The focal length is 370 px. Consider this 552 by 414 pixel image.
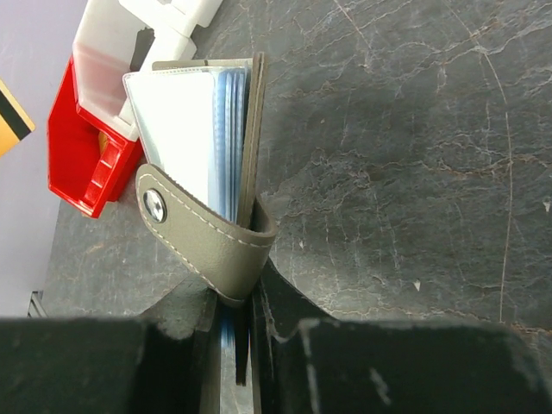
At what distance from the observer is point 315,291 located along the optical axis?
212 mm

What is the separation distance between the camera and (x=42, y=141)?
2.375 feet

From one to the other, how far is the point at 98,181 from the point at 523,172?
39.7cm

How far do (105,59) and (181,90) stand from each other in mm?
425

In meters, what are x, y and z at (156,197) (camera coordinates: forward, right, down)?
(0.098, -0.032, -0.003)

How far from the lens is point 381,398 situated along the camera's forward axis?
3.1 centimetres

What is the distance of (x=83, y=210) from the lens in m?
0.428

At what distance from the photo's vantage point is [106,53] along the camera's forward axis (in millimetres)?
456

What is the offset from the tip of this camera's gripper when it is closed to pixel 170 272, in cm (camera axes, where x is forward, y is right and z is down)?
(18.3, -8.0, 4.3)

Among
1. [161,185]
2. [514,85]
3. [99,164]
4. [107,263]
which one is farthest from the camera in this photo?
[107,263]

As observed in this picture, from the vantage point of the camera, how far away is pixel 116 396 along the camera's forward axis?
2.9 centimetres

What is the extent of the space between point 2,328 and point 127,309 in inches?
15.36

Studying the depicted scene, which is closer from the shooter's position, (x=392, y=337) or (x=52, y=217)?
(x=392, y=337)

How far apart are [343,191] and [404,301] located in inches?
2.58

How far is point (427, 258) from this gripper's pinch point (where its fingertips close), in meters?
0.086

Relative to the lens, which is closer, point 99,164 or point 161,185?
point 161,185

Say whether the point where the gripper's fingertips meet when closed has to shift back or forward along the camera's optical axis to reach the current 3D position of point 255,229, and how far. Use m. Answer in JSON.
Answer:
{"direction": "back", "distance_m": 0.046}

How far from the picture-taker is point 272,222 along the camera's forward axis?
3.85 inches

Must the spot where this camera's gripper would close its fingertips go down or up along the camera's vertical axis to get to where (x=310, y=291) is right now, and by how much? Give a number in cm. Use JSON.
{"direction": "down", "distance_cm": 3.1}

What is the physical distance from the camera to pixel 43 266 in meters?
0.749

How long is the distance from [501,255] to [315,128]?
0.403 ft

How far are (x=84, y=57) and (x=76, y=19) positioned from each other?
1.412 feet

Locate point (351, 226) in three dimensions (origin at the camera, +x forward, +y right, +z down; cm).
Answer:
(20.2, 3.9, 1.0)

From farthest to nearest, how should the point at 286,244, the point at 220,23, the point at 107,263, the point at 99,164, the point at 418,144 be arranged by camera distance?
1. the point at 107,263
2. the point at 99,164
3. the point at 220,23
4. the point at 286,244
5. the point at 418,144

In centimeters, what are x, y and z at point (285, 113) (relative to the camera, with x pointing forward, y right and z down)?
(25.5, 0.5, -6.3)

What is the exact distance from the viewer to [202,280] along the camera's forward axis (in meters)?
0.099

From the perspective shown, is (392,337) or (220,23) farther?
(220,23)
